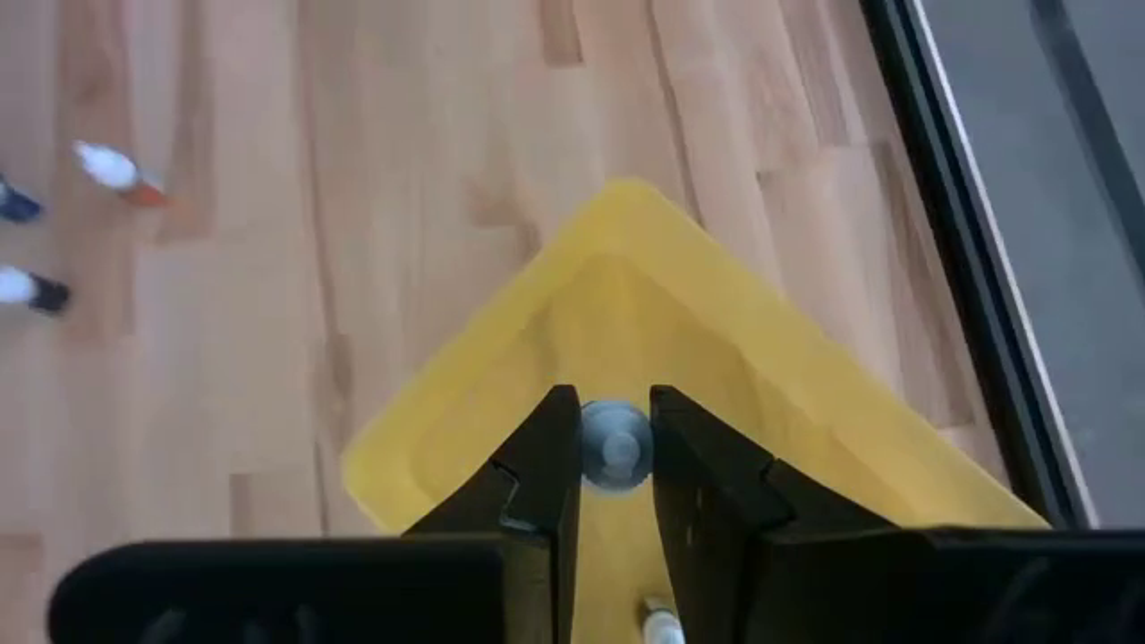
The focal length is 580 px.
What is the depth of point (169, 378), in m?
0.302
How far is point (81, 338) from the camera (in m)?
0.304
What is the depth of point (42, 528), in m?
0.284
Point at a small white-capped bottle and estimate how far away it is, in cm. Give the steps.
Position in the image: (616, 442)
Opposite edges: (617, 401), (617, 492)
Apparent span = 492 − 401 = 91 px
Physical span ≈ 1.6 cm
Depth = focal length × physical span / apparent span = 580 × 1.6 / 91 = 10.2 cm
